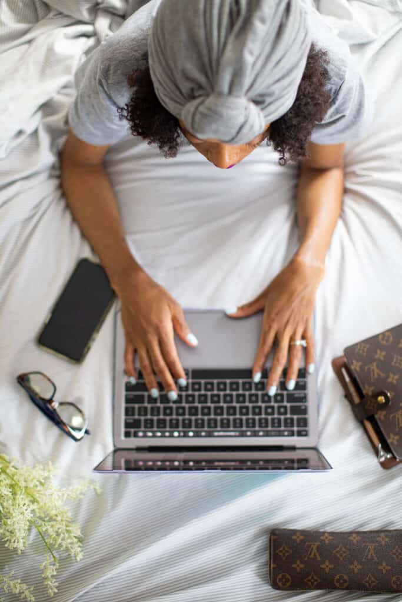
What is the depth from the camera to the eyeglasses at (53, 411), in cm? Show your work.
Opposite edges: (23, 373), (86, 435)
Actual size across the line of sight: about 17.4 cm
Size in pixels = sqrt((86 - 23)^2 + (435 - 373)^2) = 88 px
Focal length: about 530 px
Depth = focal length * actual size / size in pixels = 530 * 17.4 / 88 = 104.8 cm
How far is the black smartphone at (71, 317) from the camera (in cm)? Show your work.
Opposite edges: (102, 267), (56, 354)
Actual size across the line of sight: about 20.2 cm
Size in pixels = sqrt((102 - 56)^2 + (354 - 267)^2) = 98 px
Depth = focal length * actual size / size in pixels = 530 * 20.2 / 98 = 109.2 cm
